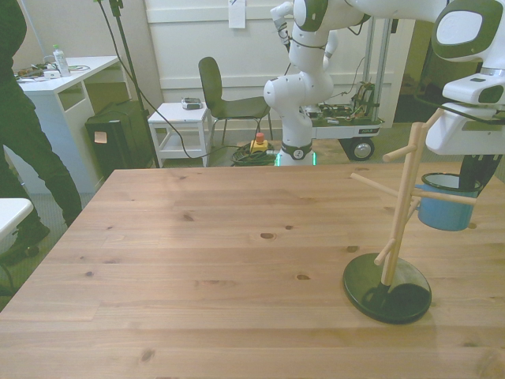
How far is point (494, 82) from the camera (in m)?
0.428
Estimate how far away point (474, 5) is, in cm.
44.1
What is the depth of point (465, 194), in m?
0.529
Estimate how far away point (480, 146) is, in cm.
47.7
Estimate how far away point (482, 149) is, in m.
0.480
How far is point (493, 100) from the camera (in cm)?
42.9
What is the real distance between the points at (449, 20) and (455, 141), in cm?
18.7
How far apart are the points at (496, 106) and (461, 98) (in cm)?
5.3
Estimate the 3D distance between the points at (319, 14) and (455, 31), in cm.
35.4
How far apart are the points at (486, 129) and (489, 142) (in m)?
0.024
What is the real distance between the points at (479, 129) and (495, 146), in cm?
4.7
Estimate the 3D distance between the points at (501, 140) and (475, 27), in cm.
17.5
